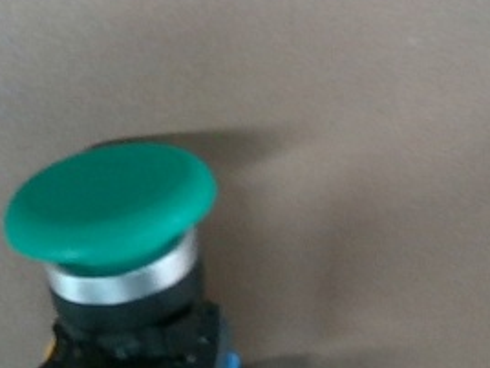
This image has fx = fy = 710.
Please work out how wide the green button is. Approximately 0.037 m.
Say the depth of the green button. Approximately 0.123 m.
